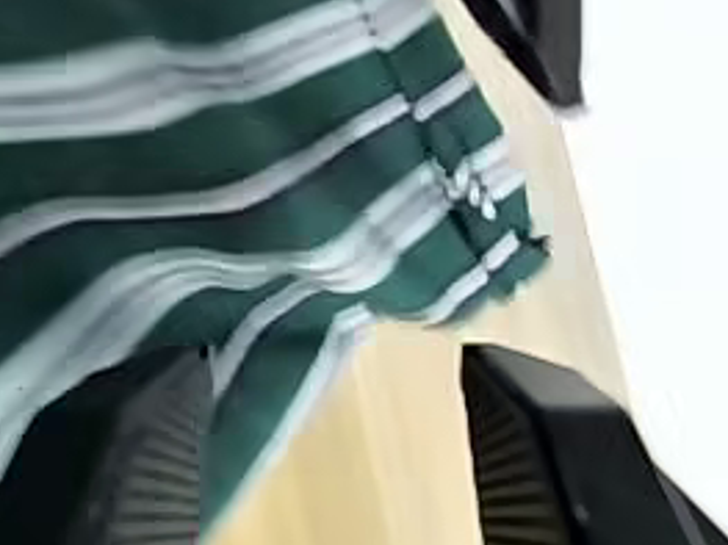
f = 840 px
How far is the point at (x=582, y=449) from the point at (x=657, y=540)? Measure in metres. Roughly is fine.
0.01 m.
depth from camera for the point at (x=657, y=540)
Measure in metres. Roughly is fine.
0.06 m.
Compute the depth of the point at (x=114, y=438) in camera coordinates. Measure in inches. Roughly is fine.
3 in.
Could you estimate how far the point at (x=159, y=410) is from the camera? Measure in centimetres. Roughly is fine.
7 cm.
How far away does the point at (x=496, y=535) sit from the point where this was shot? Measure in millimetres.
82 mm.
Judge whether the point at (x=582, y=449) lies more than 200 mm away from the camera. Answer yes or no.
No.
